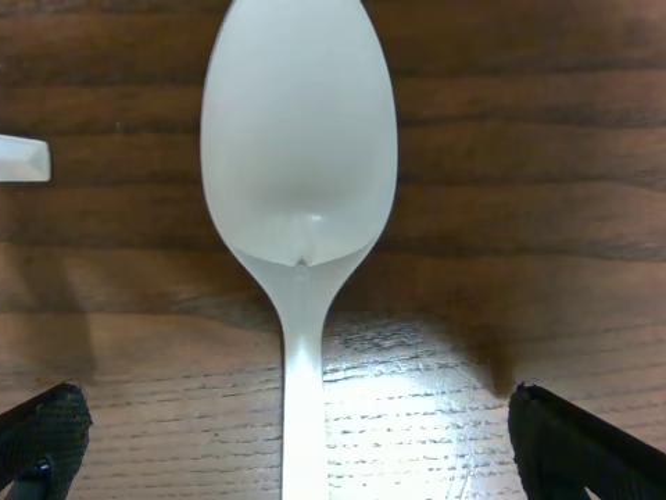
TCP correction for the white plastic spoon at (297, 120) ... Right by 0.1 inches, up by 2.3 inches.
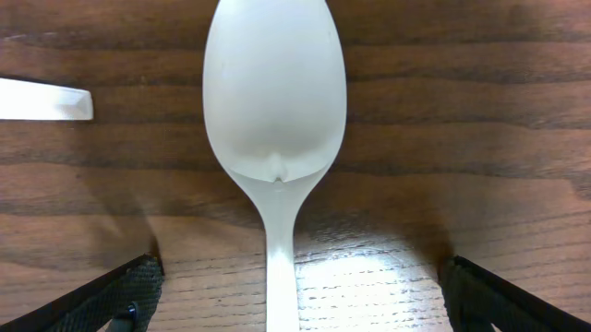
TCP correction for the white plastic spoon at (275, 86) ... Left by 0.2 inches, up by 2.2 inches.
